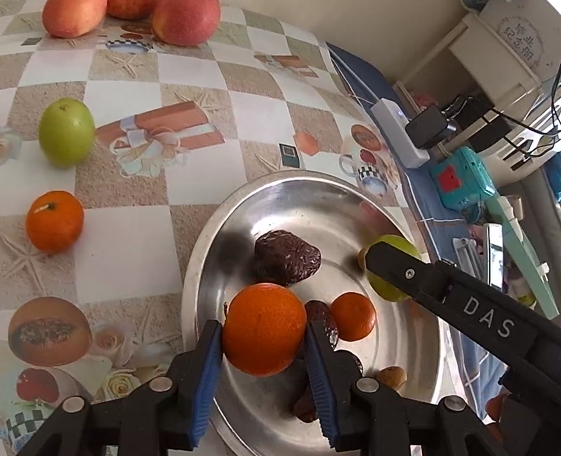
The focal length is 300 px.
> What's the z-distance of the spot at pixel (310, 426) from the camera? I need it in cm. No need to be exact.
approx. 17 cm
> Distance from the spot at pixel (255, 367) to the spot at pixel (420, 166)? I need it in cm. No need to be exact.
approx. 44 cm
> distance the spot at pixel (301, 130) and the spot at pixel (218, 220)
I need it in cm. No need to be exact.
approx. 17 cm
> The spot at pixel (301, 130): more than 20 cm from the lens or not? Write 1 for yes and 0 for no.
1
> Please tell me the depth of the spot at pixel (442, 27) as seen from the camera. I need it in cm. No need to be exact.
approx. 48 cm
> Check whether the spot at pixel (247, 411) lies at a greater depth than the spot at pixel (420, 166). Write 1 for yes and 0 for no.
0
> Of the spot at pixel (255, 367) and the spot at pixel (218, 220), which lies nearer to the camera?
the spot at pixel (255, 367)
